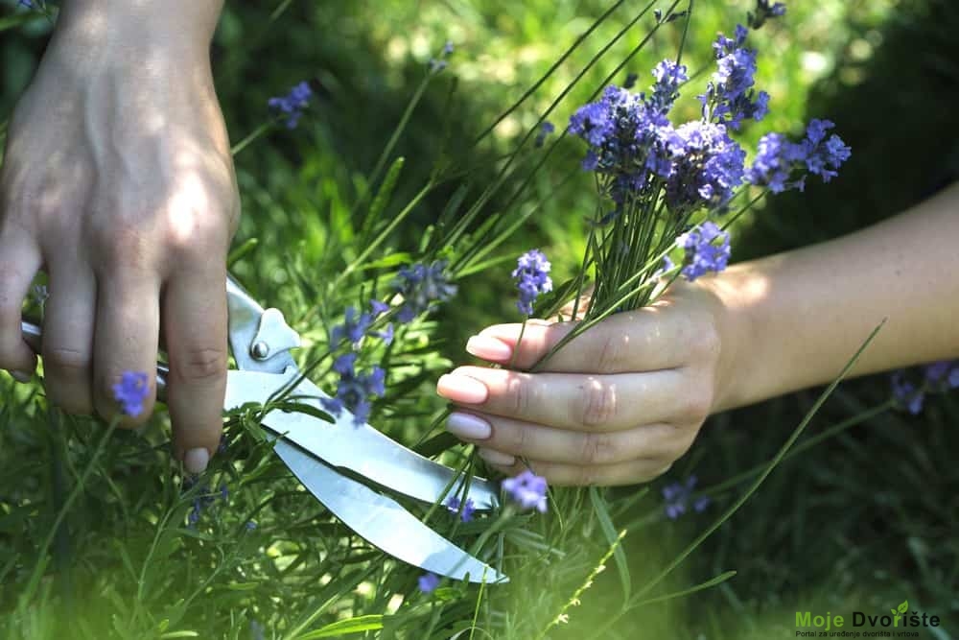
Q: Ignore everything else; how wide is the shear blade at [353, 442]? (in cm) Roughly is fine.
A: 2 cm
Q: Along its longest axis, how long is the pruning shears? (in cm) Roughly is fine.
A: 22 cm
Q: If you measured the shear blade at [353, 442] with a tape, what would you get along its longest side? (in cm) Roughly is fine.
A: 12 cm
